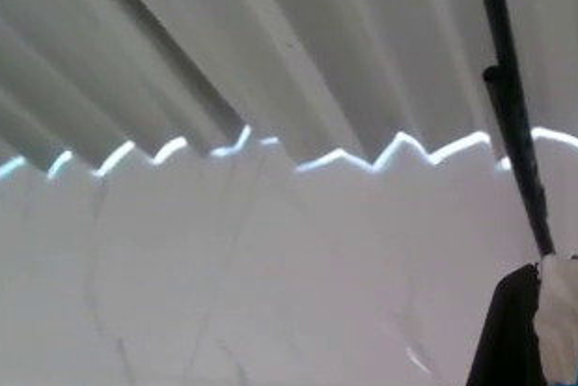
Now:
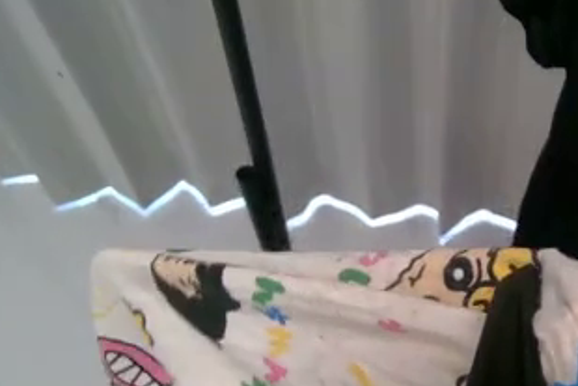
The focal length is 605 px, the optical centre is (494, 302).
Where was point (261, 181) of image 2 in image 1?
[508, 81]
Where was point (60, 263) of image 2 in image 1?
[314, 211]
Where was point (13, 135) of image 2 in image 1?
[265, 99]
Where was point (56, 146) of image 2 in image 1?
[298, 104]
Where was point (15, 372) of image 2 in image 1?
[294, 308]
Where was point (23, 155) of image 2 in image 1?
[265, 121]
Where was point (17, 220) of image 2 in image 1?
[276, 177]
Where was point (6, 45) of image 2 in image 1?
[252, 16]
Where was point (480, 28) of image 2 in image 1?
out of view
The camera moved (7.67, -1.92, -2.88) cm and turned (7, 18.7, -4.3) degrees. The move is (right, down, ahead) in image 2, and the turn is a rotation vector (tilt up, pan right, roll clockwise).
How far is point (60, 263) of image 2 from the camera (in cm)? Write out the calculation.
Match in image 1: (314, 211)
Lens distortion: too large to triangulate
Estimated depth ≈ 136.0 cm
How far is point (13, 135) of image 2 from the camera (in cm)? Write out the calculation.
Match in image 1: (265, 99)
Lens distortion: too large to triangulate
Estimated depth ≈ 128.2 cm
